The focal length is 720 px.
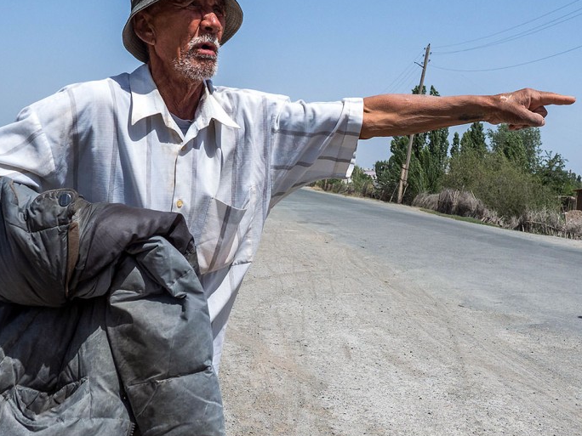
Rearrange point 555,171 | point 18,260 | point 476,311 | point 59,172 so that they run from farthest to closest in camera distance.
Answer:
point 555,171 → point 476,311 → point 59,172 → point 18,260

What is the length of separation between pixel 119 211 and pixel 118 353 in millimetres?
357

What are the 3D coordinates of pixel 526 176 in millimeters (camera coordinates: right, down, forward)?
(10918, -1940, 33515)

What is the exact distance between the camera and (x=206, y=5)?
2430 millimetres

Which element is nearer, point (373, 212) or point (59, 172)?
point (59, 172)

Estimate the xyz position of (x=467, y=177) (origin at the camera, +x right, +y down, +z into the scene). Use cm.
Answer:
(903, -209, 3697)

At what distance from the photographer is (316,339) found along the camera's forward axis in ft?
20.2

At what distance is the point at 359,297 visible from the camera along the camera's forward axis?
7860mm

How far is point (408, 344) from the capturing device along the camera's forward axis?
605 cm

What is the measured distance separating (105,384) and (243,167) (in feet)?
3.05

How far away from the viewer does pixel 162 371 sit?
1813 mm

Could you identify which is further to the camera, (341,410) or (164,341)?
(341,410)

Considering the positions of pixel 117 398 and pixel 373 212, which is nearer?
pixel 117 398

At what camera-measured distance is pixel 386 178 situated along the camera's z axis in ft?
156

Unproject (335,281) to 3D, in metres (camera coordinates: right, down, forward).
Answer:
(0.54, 0.76, 8.70)

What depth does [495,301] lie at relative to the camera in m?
8.06

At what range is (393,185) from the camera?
152 ft

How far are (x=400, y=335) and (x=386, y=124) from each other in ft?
13.0

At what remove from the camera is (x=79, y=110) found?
2242mm

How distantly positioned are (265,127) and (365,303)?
5.19 metres

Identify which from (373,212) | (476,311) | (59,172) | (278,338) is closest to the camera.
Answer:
(59,172)

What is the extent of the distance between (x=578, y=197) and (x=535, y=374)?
70.8 metres

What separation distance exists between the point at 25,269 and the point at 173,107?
0.88 m
